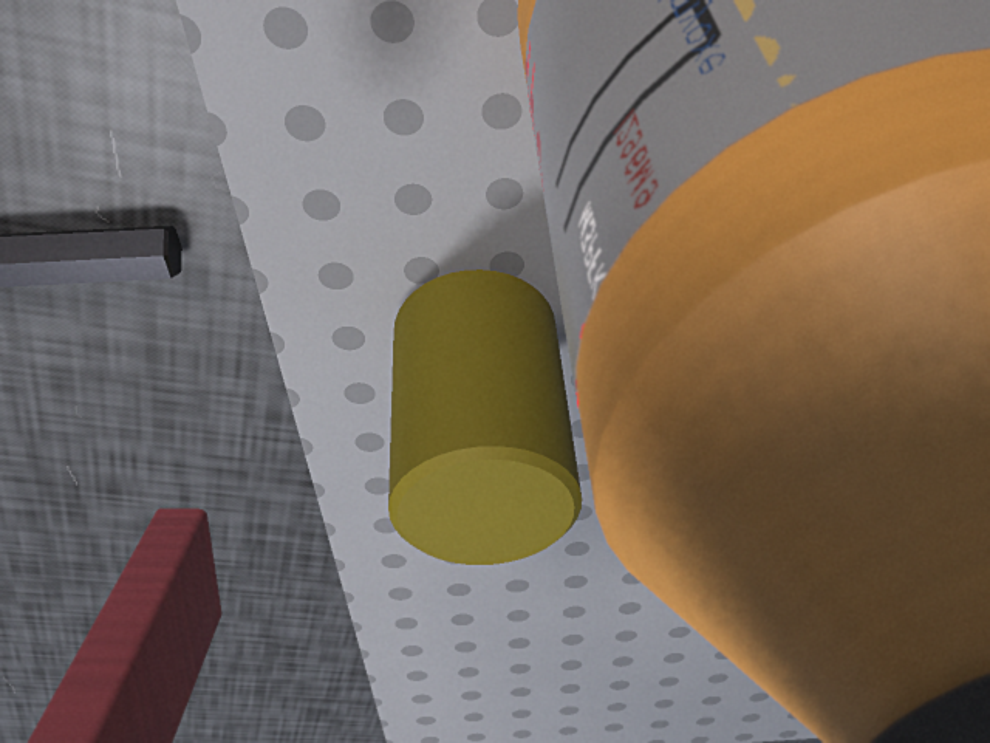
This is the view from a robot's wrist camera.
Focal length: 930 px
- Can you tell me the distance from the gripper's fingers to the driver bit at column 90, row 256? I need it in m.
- about 0.098 m
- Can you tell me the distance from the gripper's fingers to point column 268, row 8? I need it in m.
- about 0.088 m
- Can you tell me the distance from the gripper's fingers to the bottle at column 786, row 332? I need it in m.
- about 0.054 m
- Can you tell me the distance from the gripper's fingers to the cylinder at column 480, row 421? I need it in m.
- about 0.038 m
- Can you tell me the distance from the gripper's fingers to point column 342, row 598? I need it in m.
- about 0.147 m
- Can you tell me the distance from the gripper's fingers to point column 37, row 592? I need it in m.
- about 0.179 m
